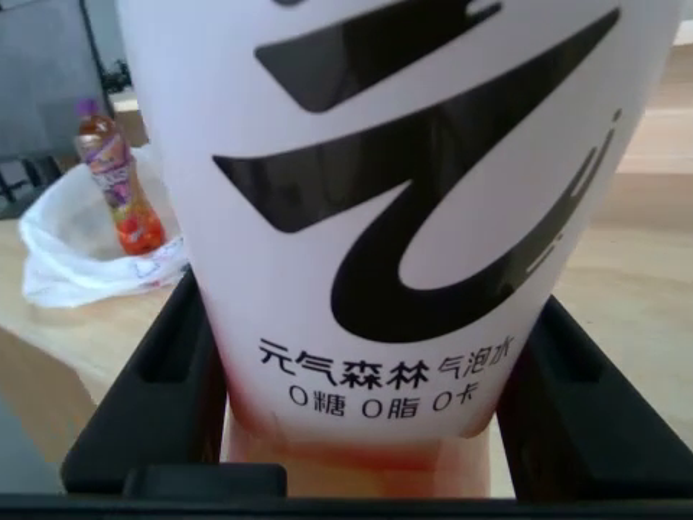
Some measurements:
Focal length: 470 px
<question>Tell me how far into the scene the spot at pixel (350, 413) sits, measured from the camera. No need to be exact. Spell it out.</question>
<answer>eight centimetres</answer>
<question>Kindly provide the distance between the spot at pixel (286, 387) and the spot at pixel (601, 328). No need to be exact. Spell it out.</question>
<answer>thirty-six centimetres</answer>
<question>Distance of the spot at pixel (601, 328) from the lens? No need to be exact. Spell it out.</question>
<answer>thirty-seven centimetres</answer>
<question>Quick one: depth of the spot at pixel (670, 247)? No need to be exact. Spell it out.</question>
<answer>forty-three centimetres</answer>
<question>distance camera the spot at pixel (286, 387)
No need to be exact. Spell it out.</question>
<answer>eight centimetres</answer>
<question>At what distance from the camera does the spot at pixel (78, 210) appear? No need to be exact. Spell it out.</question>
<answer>sixty-seven centimetres</answer>
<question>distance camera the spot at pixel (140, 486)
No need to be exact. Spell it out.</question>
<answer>six centimetres</answer>
